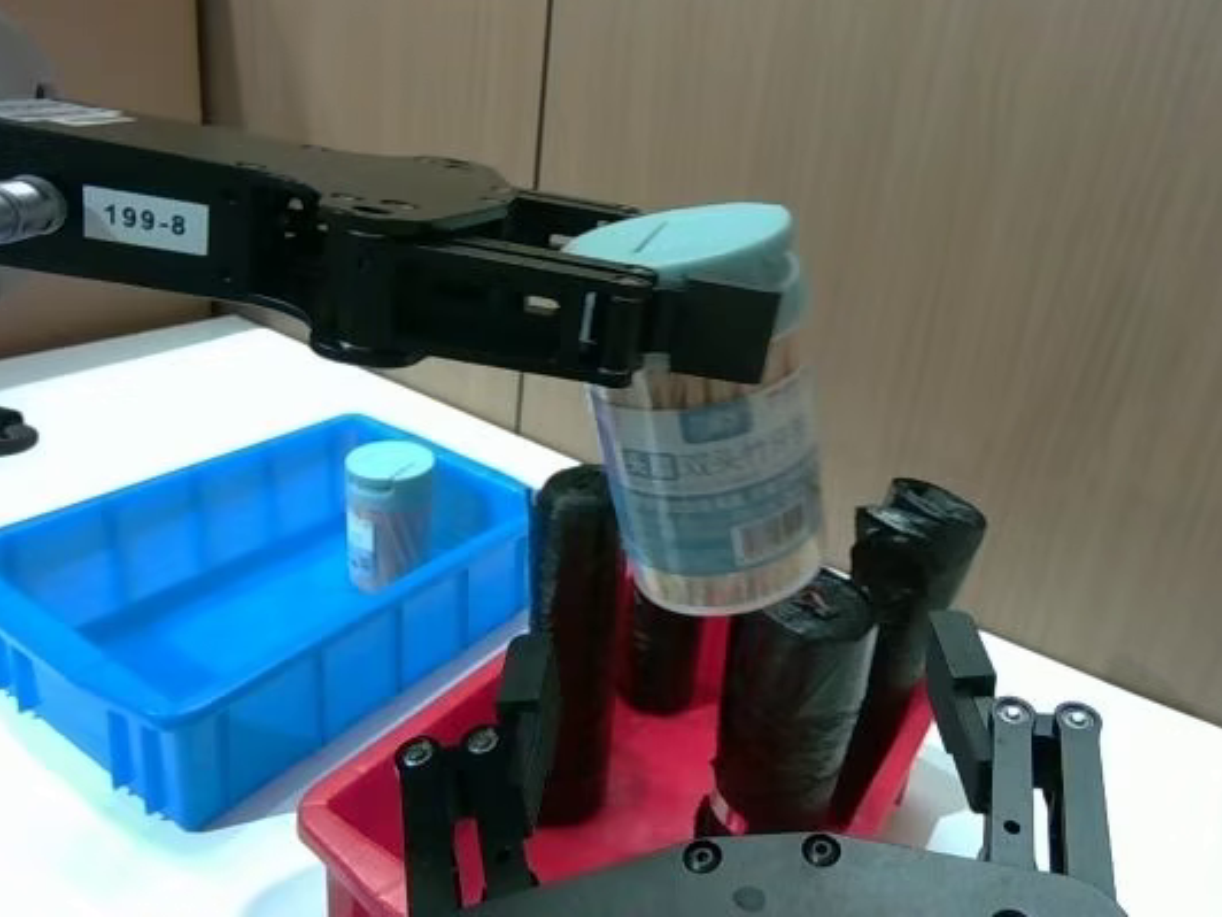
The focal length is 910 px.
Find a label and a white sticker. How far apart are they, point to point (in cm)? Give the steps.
Label: at (722, 490), depth ≈ 18.4 cm
White sticker: at (150, 221), depth ≈ 15.5 cm
Gap across the image ≈ 11.1 cm
Depth gap = 18.4 − 15.5 = 2.9 cm
Straight-line distance = √(gap across the image² + depth gap²) = √(11.1² + 2.9²) = 11.5 cm
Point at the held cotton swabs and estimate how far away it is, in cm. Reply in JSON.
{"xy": [692, 391], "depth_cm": 17.5}
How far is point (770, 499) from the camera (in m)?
0.189
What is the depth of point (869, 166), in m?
0.570
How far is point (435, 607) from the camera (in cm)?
46.5
